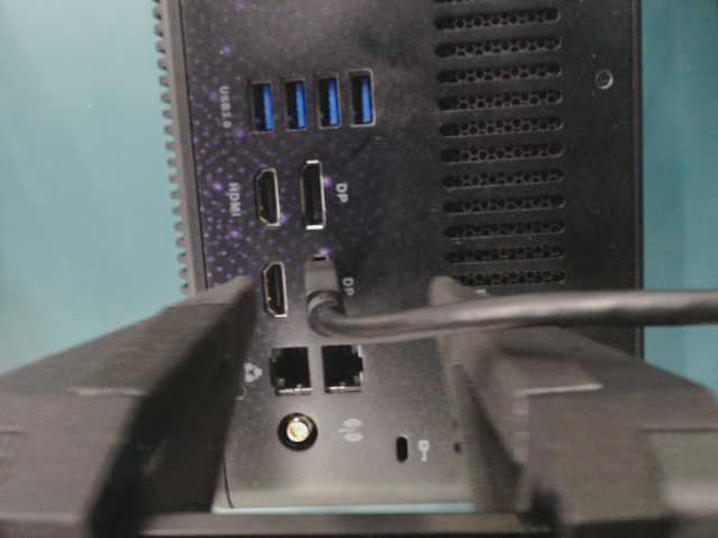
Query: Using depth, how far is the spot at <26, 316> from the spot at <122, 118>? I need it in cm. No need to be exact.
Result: around 12 centimetres
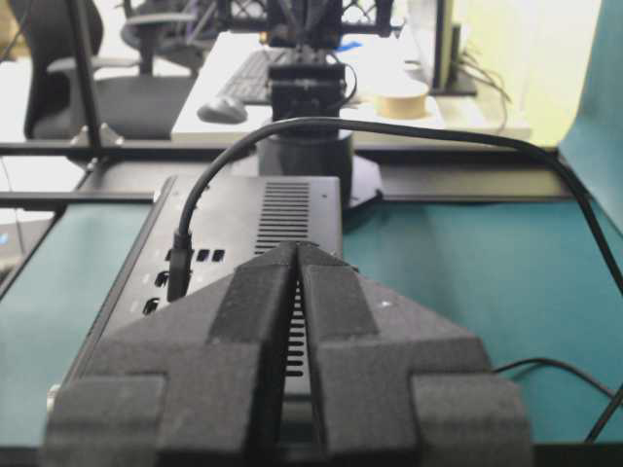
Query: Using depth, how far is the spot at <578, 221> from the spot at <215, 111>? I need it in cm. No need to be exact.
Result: around 64 centimetres
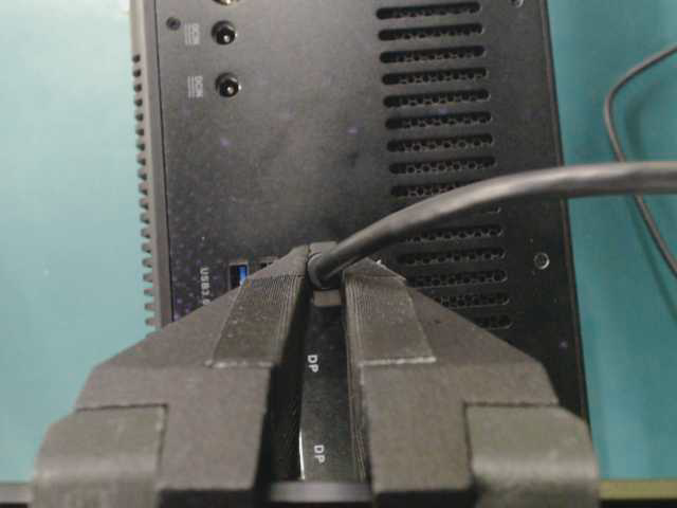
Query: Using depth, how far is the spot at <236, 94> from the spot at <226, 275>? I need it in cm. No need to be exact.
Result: around 5 centimetres
